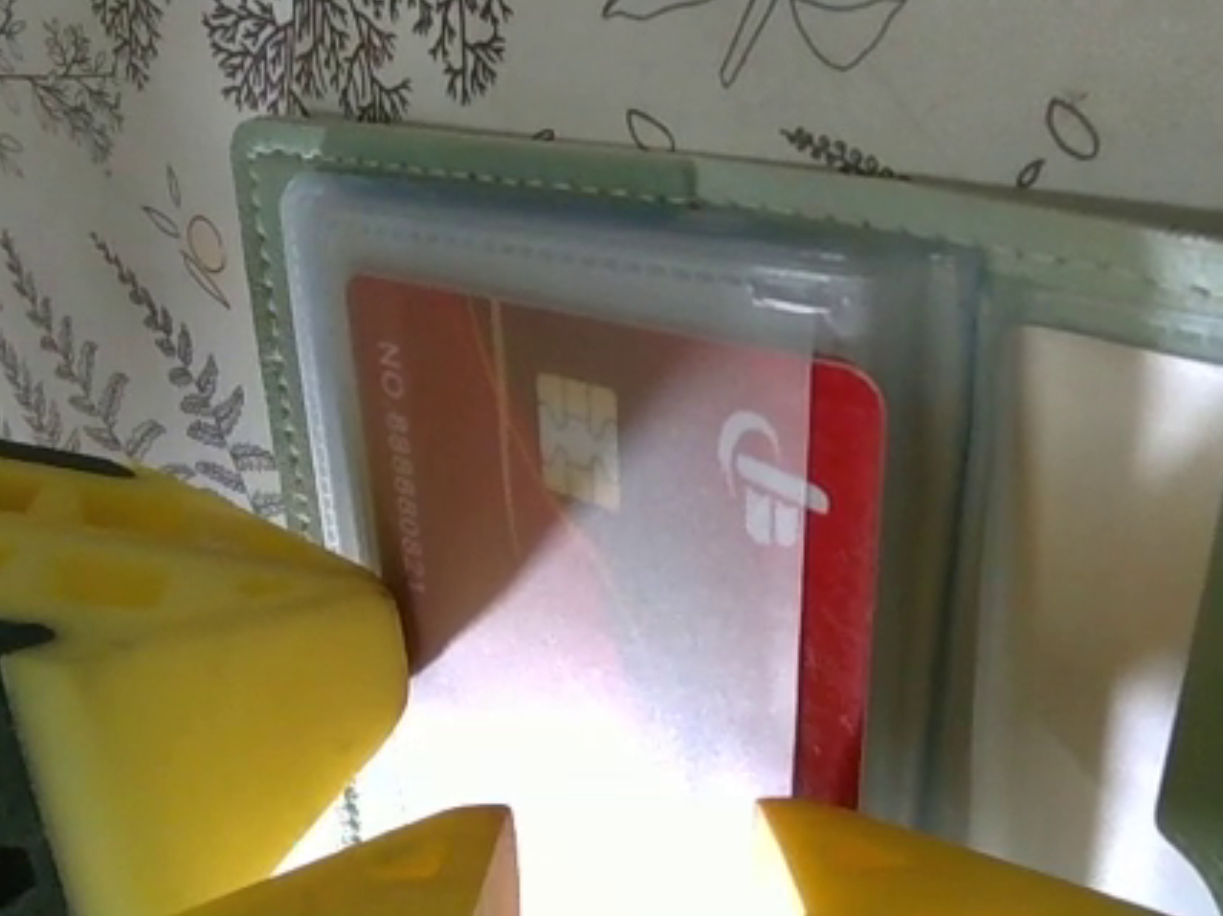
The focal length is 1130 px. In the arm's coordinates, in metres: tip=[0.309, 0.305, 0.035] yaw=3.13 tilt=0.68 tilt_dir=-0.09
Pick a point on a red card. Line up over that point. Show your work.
Red card: at (558, 515)
Where the gripper would land: (699, 794)
Error right in the picture ≈ -0.014 m
Error up in the picture ≈ 0.024 m
Picture right, in the arm's axes = (cos(yaw), sin(yaw)) = (cos(3.13), sin(3.13)) = (-1.000, 0.012)
Picture up, in the arm's axes = (-sin(yaw), cos(yaw)) = (-0.012, -1.000)
Move = error right × picture right + error up × picture up = -0.014 × (-1.000, 0.012) + 0.024 × (-0.012, -1.000) = (0.014, -0.024) m
New position = tip + move = (0.309, 0.305) + (0.014, -0.024) = (0.323, 0.281) m
Length of the move = √(0.014² + (-0.024)²) = 0.028 m
Lined up to begin with (within 0.02 m)? 0.028 ≥ 0.02, so no
